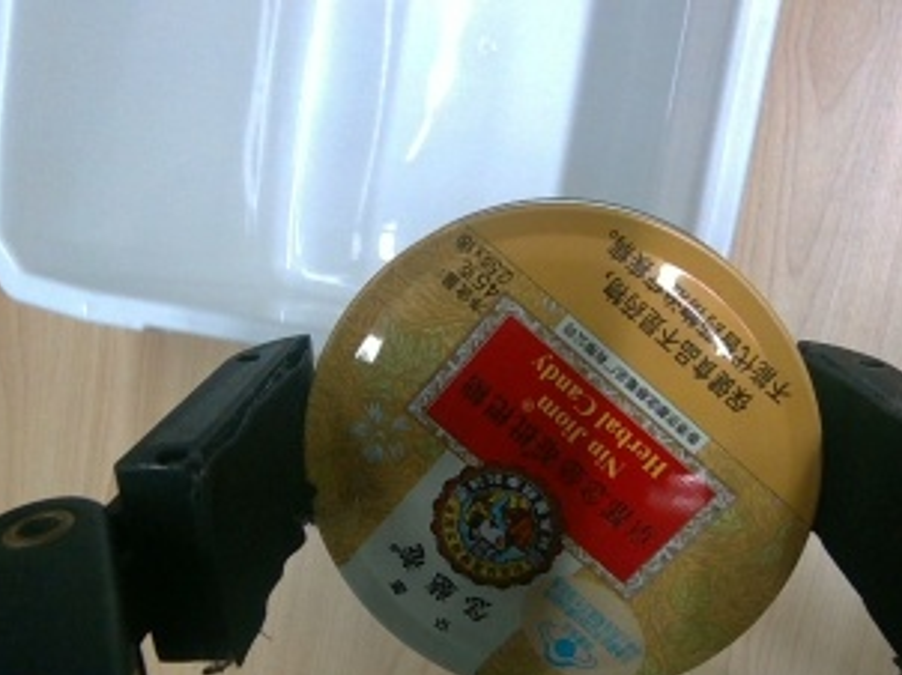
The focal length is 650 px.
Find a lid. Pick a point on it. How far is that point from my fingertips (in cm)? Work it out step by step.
Where the fingertips would meet: at (547, 370), depth ~ 11.2 cm
Lid: at (563, 425), depth ~ 8.3 cm
Forward = object depth - fingertip depth = 8.3 - 11.2 = -2.9 cm
Right of the fingertips ~ -0.1 cm
Down from the fingertips ~ 0.7 cm
Distance = sqrt(forward**2 + right**2 + down**2) = sqrt((-2.9)**2 + (-0.1)**2 + 0.7**2) = 3.0 cm
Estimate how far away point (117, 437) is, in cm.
30.6
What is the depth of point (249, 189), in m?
0.276
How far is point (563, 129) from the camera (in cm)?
25.3
